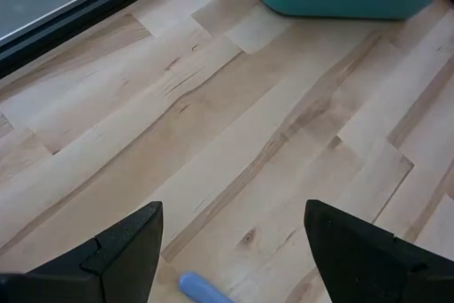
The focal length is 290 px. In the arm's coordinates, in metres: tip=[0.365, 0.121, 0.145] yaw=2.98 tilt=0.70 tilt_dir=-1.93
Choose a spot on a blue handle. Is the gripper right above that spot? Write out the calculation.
Blue handle: pixel (195, 287)
Going straight down, the gripper lands at: (192, 242)
Error right in the image: about 0.002 m
Error up in the image: about -0.038 m
Image right, in the arm's axes = (cos(yaw), sin(yaw)) = (cos(2.98), sin(2.98)) = (-0.987, 0.161)
Image up, in the arm's axes = (-sin(yaw), cos(yaw)) = (-0.161, -0.987)
Move = error right * image right + error up * image up = 0.002 * (-0.987, 0.161) + (-0.038) * (-0.161, -0.987) = (0.004, 0.038) m
New position = tip + move = (0.365, 0.121) + (0.004, 0.038) = (0.369, 0.159) m
Length of the move = sqrt(0.004^2 + 0.038^2) = 0.038 m
Lined up (within 0.02 m)? 0.038 >= 0.02, so no
